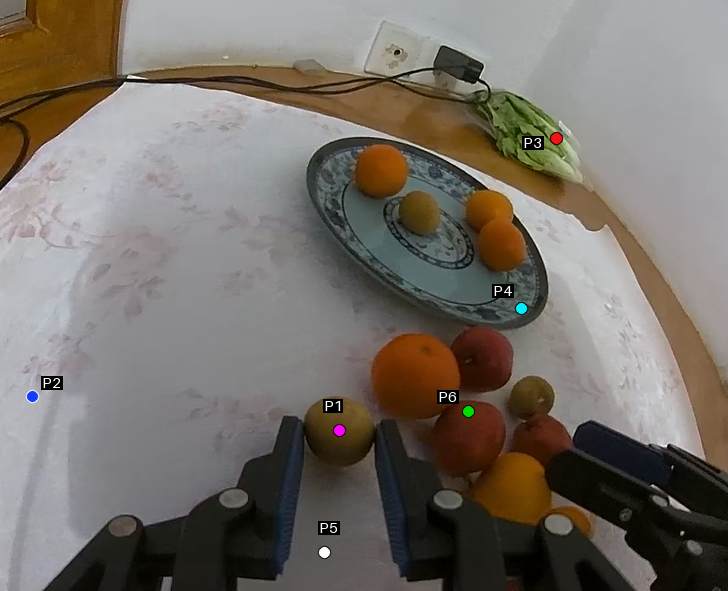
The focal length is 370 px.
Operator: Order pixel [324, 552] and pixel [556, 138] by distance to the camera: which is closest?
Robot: pixel [324, 552]
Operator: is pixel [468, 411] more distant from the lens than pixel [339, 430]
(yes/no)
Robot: Yes
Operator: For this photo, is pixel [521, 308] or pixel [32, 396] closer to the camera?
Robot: pixel [32, 396]
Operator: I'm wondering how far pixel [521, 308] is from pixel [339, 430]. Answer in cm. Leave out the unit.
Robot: 15.1
